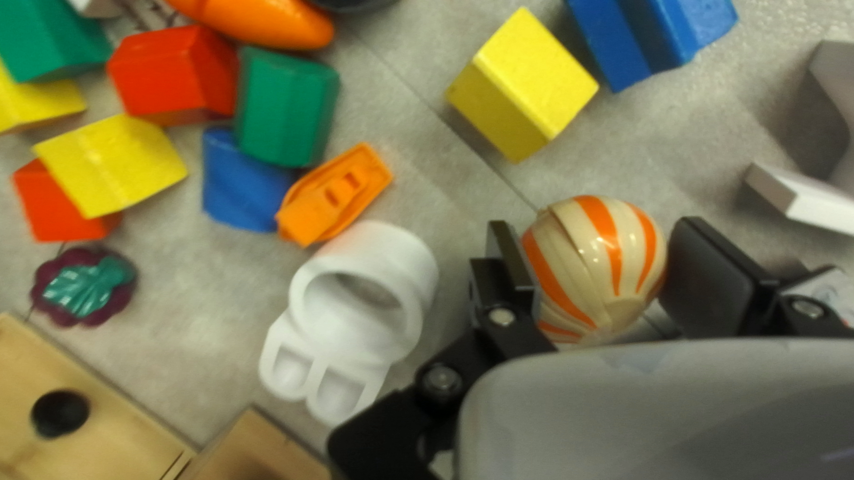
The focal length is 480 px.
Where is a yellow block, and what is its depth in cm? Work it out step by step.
Location: (523, 84)
Edges: (480, 131), (563, 46)
Size in pixels = √((563 - 480)² + (131 - 46)²) = 119 px
Actual size ≈ 3.9 cm
Distance = focal length × actual size / size in pixels = 480 × 3.9 / 119 = 15.7 cm
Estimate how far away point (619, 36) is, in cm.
15.2
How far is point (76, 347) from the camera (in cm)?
34.3
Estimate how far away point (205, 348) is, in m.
0.309
